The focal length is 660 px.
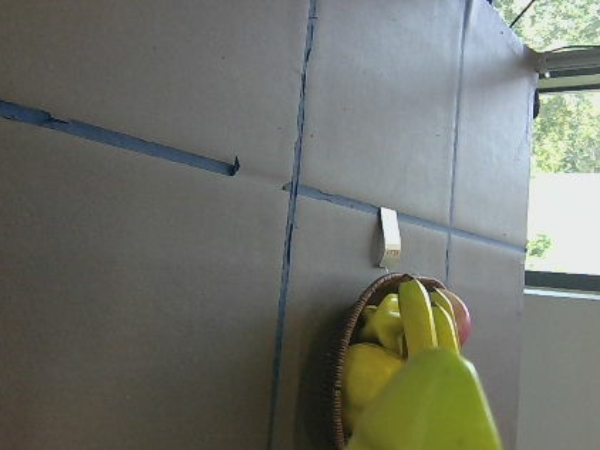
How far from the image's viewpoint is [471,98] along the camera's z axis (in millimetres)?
1037

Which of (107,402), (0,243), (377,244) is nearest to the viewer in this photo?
(0,243)

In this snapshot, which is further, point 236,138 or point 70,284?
point 236,138

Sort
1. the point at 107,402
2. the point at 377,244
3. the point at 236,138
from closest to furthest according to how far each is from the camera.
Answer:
1. the point at 107,402
2. the point at 236,138
3. the point at 377,244

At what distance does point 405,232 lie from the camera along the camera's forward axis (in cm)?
85.3

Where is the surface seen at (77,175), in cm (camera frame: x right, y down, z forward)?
(-14.7, -3.3, 44.4)

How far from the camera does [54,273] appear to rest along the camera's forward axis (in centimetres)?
43.3

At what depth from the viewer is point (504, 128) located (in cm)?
117.7

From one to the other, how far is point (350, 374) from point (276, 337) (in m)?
0.085

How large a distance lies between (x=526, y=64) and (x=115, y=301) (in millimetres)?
1070

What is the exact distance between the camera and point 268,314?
0.617m

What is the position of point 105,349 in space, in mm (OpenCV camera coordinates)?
(-133, 86, 469)

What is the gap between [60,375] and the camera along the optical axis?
1.445 ft

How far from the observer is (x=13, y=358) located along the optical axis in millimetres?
413

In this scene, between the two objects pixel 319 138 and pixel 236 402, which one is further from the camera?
pixel 319 138

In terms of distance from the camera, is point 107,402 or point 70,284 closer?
point 70,284

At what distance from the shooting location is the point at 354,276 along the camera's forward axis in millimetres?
745

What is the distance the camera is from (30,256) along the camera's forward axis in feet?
1.374

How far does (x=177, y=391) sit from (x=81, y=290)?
0.125 meters

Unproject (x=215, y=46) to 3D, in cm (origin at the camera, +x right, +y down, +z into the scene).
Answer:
(-7.0, -14.9, 54.6)

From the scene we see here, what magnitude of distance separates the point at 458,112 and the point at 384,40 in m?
0.252

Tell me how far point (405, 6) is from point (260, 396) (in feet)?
1.710

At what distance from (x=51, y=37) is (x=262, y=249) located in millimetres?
264
